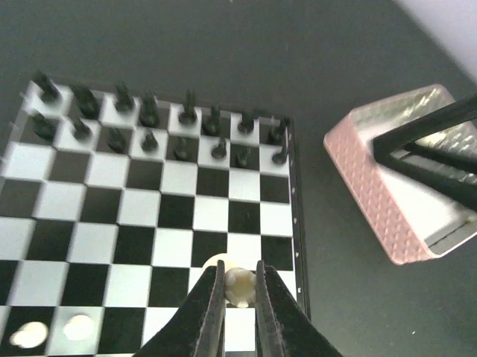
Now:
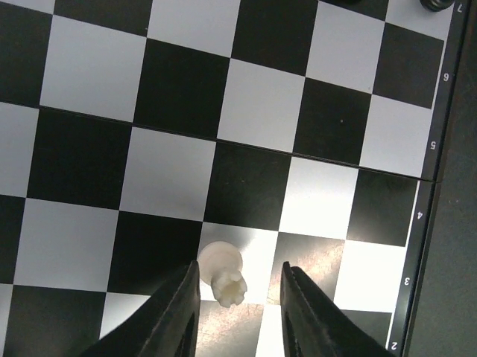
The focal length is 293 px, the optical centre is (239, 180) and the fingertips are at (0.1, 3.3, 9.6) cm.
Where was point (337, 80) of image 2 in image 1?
[243, 197]
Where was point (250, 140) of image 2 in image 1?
[207, 228]
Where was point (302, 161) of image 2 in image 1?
[232, 234]
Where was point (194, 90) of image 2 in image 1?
[181, 210]
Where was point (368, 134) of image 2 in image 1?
[261, 219]
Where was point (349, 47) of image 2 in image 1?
[246, 184]
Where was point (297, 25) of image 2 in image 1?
[222, 179]
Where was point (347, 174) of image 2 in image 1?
[256, 238]
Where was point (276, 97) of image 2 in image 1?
[217, 208]
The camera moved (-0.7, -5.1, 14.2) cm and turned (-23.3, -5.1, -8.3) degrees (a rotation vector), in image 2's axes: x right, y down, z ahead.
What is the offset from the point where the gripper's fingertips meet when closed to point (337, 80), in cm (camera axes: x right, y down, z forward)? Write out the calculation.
Same point in image 1: (243, 197)
Lens distortion: small
Corrected for the turn = (243, 197) rotated by (23.3, 5.1, 8.3) degrees = (277, 76)
Disparity in x = 277 - 337 = -60 px
Pixels from centre = 277 - 239 = 38 px
Depth = (focal length * move right - pixels from centre * move ahead) / disparity = (293 * (-0.7) - 38 * 14.2) / (-60) = (-205.1 - 539.6) / (-60) = -744.7 / (-60) = 12.4 cm
Right of the camera = (x - centre x) * depth / focal length = (337 - 239) * 12.4 / 293 = 4.1 cm
Down from the camera = (y - centre y) * depth / focal length = (80 - 180) * 12.4 / 293 = -4.2 cm
From the fingertips = (right, down, depth) - fingertips = (4.1, -4.2, 12.4) - (0.1, 3.3, 9.6) = (4.0, -7.5, 2.8) cm
Between the fingers? no
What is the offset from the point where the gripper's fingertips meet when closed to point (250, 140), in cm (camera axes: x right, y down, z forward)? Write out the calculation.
Same point in image 1: (207, 228)
Lens distortion: small
Corrected for the turn = (207, 228) rotated by (23.3, 5.1, 8.3) degrees = (235, 104)
Disparity in y = 104 - 140 = -36 px
Pixels from centre = 104 - 180 = -76 px
Depth = (focal length * move down - pixels from centre * move ahead) / disparity = (293 * (-5.1) - (-76) * 14.2) / (-36) = (-1494.3 - (-1079.2)) / (-36) = -415.1 / (-36) = 11.5 cm
Right of the camera = (x - centre x) * depth / focal length = (250 - 239) * 11.5 / 293 = 0.4 cm
Down from the camera = (y - centre y) * depth / focal length = (140 - 180) * 11.5 / 293 = -1.6 cm
From the fingertips = (right, down, depth) - fingertips = (0.4, -1.6, 11.5) - (0.1, 3.3, 9.6) = (0.3, -4.9, 1.9) cm
Between the fingers? no
